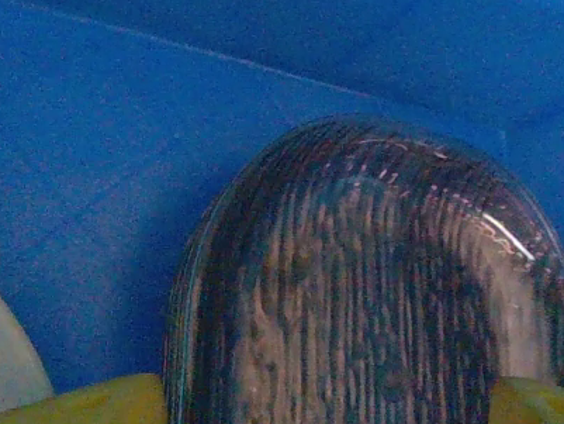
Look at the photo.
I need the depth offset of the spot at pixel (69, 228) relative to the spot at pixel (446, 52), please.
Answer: approximately -2.2cm
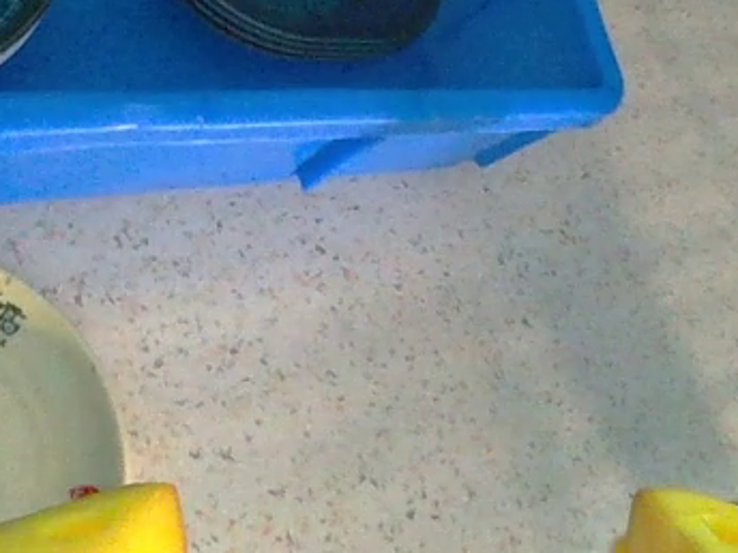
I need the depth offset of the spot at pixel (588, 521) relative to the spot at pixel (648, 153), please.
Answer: approximately -9.6cm
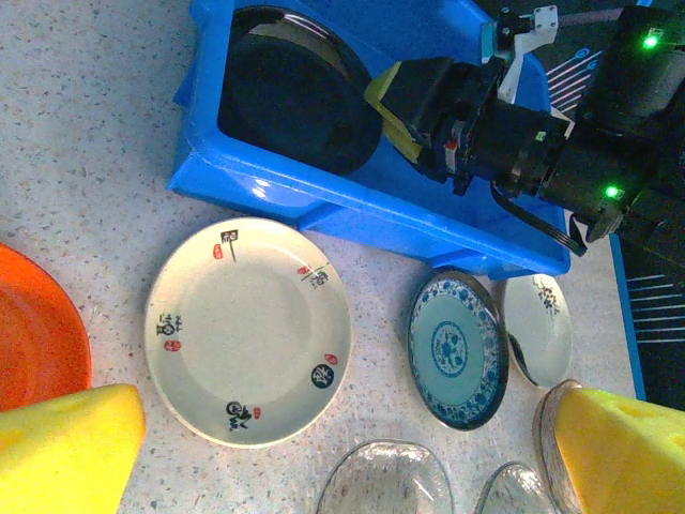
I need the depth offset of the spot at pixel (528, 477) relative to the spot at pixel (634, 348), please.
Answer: approximately -25.7cm
